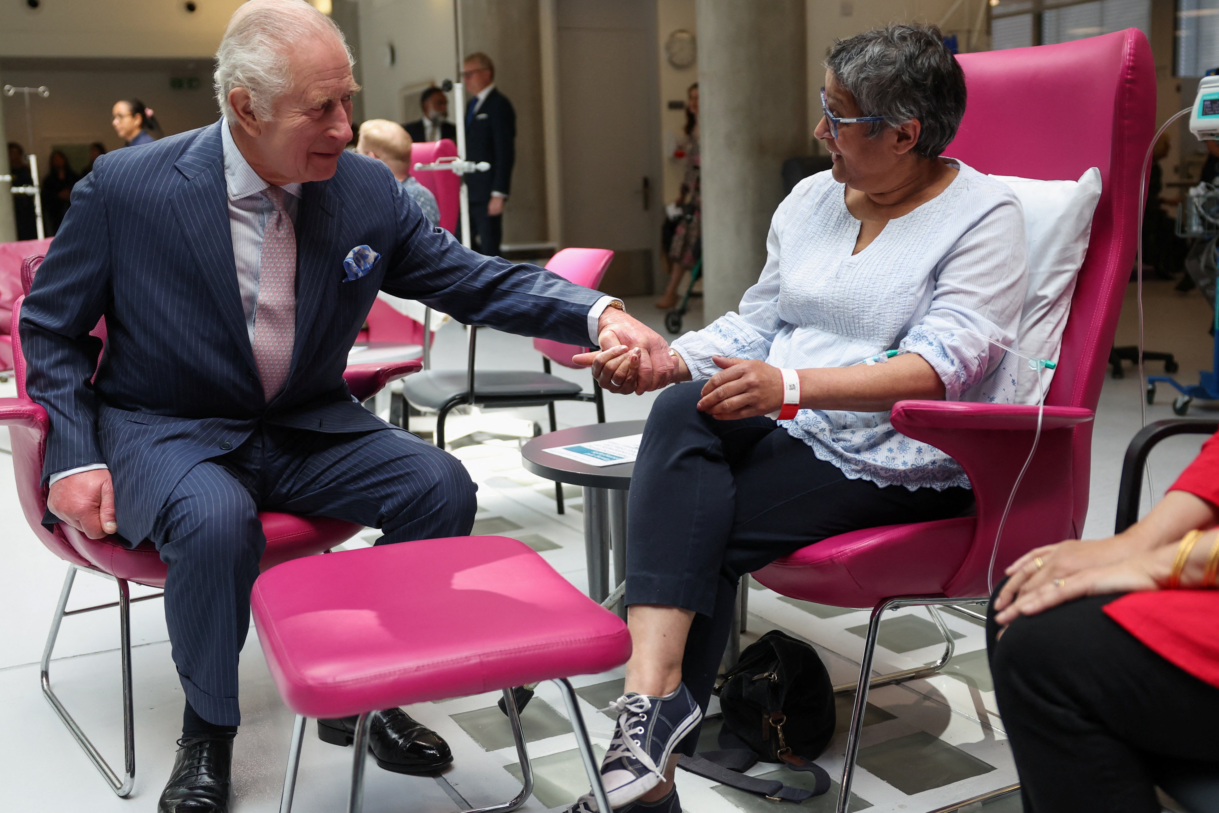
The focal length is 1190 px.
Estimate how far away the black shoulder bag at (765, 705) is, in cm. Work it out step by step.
Edge pixels: (812, 647), (741, 790)
True size ≈ 27.3 cm
Size in pixels = √((812 - 741)² + (790 - 647)²) = 160 px
Distance = focal length · true size / size in pixels = 1190 · 27.3 / 160 = 203.0 cm
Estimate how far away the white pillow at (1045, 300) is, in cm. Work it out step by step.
Edge pixels: (1013, 175), (1034, 404)
True size ≈ 38.0 cm
Size in pixels = √((1034 - 1013)² + (404 - 175)²) = 230 px
Distance = focal length · true size / size in pixels = 1190 · 38.0 / 230 = 196.6 cm
